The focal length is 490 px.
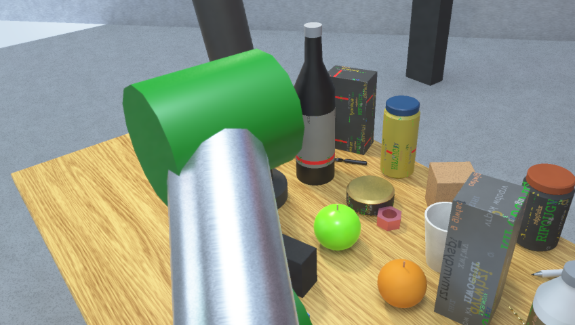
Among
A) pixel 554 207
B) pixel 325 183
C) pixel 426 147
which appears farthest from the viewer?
pixel 426 147

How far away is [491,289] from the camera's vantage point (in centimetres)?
60.7

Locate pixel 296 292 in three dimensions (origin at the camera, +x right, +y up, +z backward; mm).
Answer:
(13, -188, -716)

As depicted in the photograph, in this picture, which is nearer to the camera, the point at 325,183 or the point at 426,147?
the point at 325,183

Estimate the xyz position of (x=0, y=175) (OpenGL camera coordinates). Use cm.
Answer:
(-149.4, -6.5, -256.7)

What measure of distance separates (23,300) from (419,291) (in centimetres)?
167.6

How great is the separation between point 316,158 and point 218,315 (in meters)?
0.705

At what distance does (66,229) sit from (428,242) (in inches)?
24.21

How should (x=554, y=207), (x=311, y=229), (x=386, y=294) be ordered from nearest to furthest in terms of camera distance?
(x=386, y=294)
(x=554, y=207)
(x=311, y=229)

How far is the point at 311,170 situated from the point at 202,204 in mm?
683

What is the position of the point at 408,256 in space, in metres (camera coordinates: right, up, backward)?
(0.191, -0.148, -0.778)

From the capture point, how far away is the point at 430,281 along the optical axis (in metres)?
0.732

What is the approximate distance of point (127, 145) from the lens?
111.7cm

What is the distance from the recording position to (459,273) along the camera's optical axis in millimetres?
626

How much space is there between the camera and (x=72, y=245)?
836 mm

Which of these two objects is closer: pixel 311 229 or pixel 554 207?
pixel 554 207

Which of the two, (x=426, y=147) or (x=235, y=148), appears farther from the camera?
(x=426, y=147)

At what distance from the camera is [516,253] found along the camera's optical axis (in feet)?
2.535

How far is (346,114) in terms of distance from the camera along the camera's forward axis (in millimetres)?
1005

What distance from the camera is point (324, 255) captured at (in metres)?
0.788

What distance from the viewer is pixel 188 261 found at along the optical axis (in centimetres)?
24.3

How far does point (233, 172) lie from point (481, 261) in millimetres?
437

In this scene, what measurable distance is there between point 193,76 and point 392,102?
65.6cm
